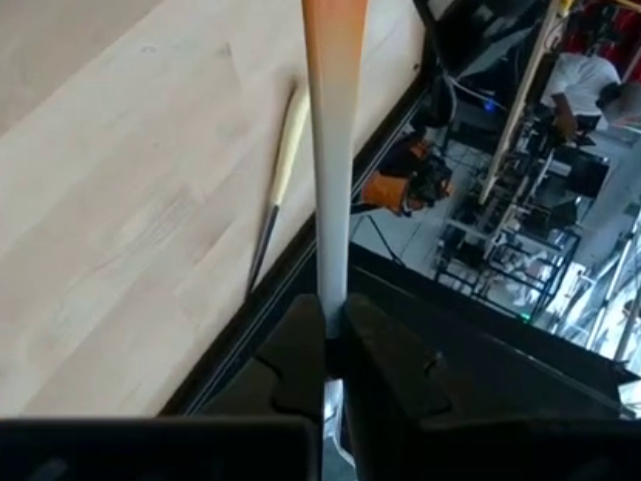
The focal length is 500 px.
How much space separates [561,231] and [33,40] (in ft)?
14.625

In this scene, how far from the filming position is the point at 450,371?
7.2 cm

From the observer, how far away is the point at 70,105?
0.214 metres

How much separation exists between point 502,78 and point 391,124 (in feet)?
8.741

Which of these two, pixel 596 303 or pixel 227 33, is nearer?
pixel 227 33

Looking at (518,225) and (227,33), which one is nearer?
(227,33)

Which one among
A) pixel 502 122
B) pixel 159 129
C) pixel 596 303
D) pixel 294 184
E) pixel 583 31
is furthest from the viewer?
pixel 596 303

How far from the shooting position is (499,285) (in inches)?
168.96

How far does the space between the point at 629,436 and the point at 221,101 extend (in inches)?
11.88

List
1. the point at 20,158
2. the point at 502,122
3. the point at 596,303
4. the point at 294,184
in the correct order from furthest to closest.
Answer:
the point at 596,303 → the point at 502,122 → the point at 294,184 → the point at 20,158

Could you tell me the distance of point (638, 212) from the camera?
4129 mm

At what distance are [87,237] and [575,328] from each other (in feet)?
14.679

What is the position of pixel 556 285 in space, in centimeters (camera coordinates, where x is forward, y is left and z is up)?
(416.5, -187.3, -35.5)

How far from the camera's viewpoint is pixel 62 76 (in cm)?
20.3

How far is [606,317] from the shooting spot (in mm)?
4088

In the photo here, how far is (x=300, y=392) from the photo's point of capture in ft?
0.210

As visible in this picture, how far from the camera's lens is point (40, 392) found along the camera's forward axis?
281 mm

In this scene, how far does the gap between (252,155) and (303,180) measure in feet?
0.354

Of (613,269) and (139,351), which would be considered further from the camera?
(613,269)

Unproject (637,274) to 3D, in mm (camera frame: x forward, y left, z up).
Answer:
(4077, -2437, -260)

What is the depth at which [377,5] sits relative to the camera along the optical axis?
43.7 centimetres

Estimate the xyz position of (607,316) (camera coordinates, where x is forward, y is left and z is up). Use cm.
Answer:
(408.9, -222.1, -58.6)

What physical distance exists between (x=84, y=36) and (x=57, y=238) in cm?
10.0
